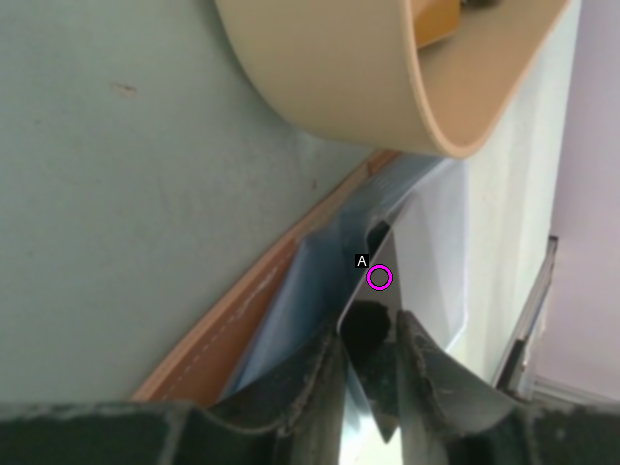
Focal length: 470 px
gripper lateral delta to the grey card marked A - right 0.3 centimeters
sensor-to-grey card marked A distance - 13.7 centimeters
